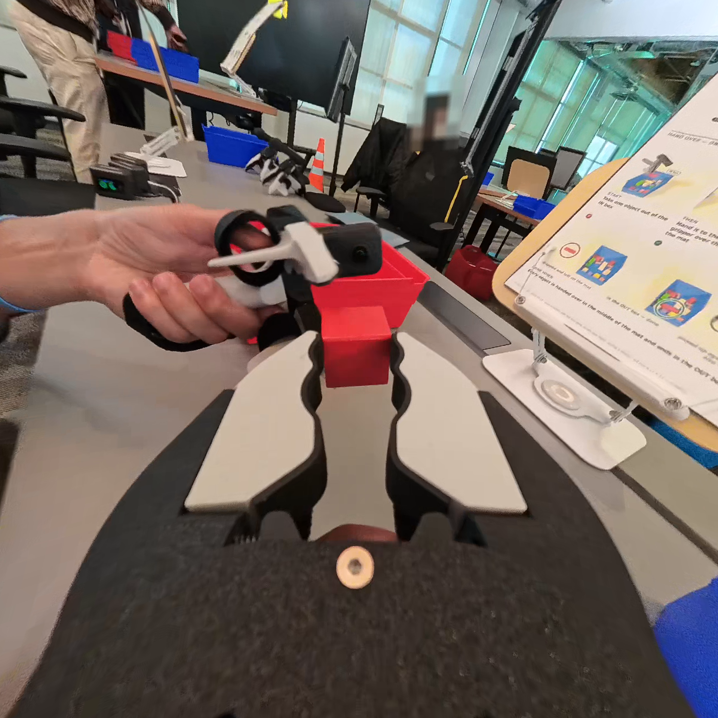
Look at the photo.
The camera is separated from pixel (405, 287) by 18.1 inches.
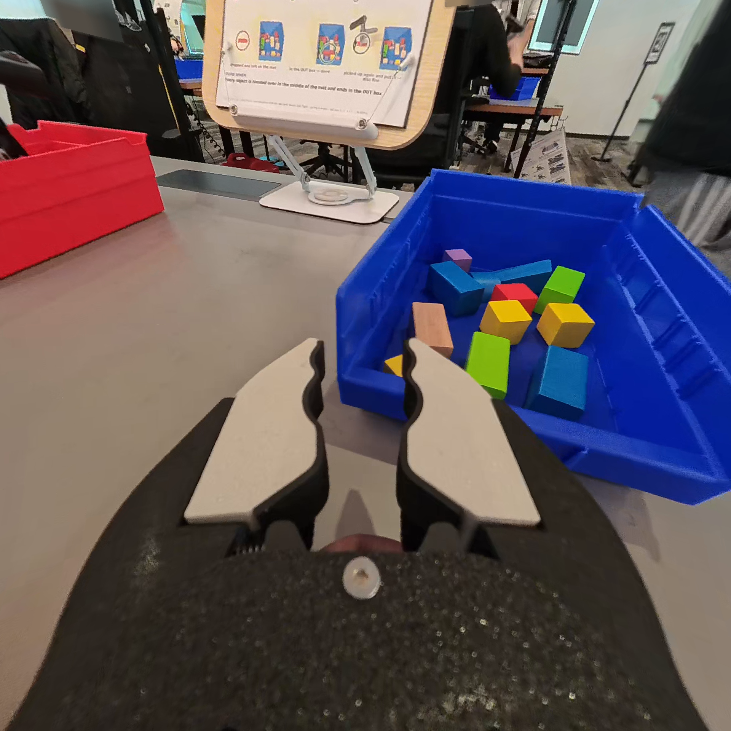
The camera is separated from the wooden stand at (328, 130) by 16.1 inches.
